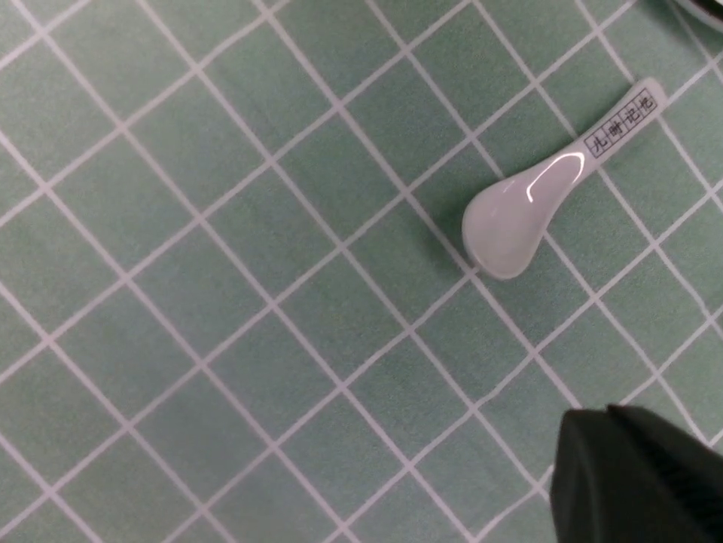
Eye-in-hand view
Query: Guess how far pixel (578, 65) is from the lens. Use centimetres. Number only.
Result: 32.4
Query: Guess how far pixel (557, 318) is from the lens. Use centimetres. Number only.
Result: 32.3
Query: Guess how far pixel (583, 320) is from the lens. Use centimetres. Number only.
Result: 32.6
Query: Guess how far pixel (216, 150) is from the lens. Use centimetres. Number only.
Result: 29.4
